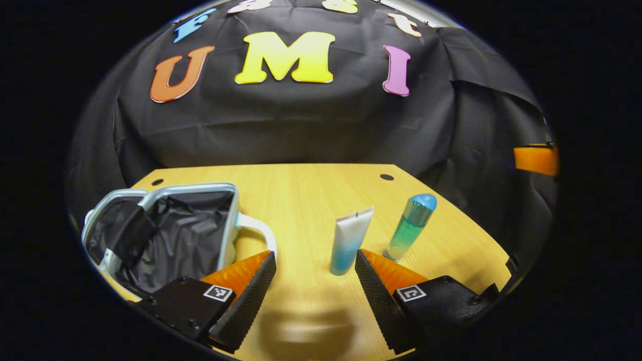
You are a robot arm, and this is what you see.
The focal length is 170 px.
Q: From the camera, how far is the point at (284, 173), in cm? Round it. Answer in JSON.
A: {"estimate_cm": 51}
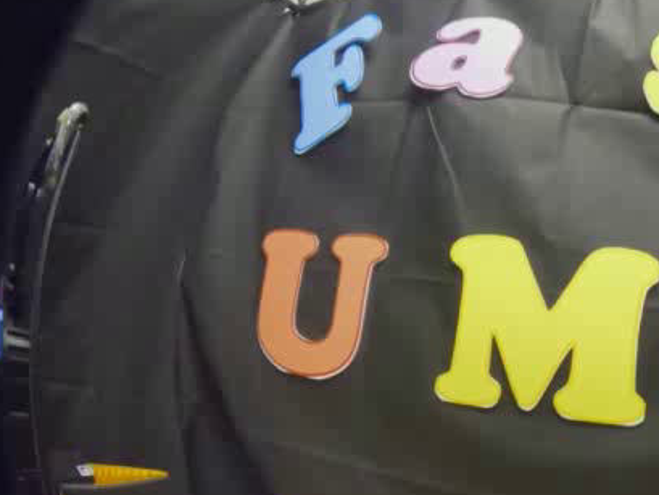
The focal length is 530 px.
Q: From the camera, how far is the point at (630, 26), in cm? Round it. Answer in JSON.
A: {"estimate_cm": 87}
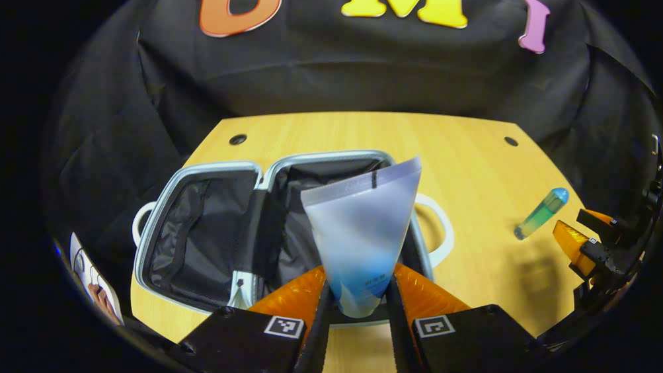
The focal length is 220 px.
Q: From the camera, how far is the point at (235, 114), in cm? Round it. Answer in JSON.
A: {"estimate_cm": 59}
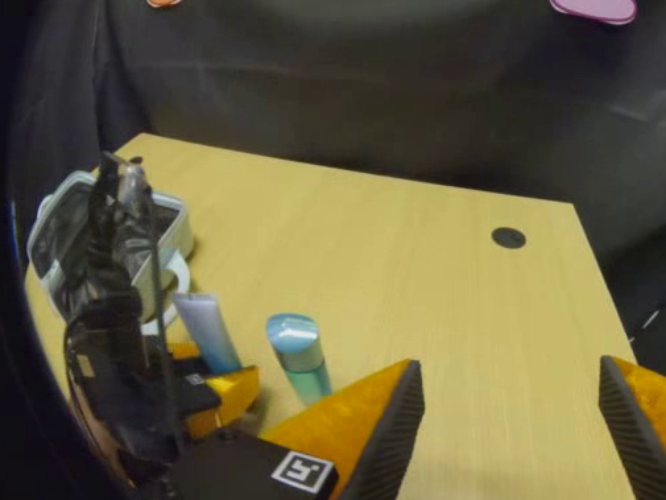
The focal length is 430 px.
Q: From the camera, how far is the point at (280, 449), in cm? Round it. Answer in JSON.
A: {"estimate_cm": 9}
